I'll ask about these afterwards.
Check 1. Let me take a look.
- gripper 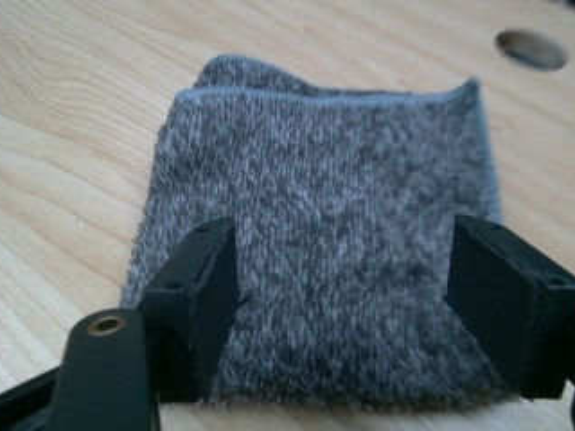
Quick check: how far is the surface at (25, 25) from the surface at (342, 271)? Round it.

0.24 m.

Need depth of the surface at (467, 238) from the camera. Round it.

0.09 m.

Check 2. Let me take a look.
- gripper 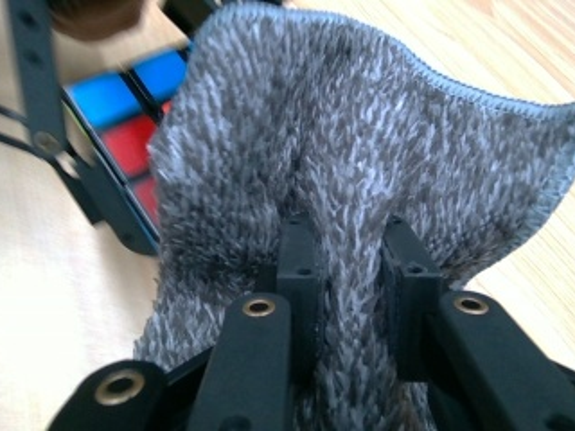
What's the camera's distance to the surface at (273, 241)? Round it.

0.10 m.

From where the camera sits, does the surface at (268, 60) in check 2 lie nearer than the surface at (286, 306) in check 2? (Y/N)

N.

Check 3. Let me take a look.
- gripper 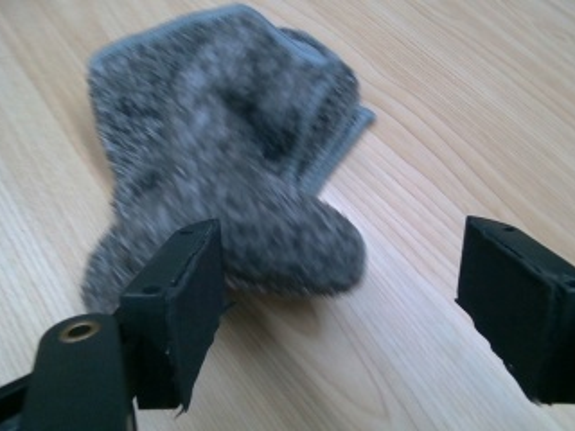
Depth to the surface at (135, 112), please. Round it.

0.18 m.

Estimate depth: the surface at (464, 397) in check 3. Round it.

0.15 m.

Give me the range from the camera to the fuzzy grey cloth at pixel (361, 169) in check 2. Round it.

0.09 m.

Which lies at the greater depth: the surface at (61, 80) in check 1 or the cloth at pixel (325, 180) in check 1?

The surface at (61, 80) in check 1.

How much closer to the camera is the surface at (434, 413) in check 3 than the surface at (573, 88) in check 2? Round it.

0.14 m.

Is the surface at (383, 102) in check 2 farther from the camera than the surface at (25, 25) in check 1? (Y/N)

N.

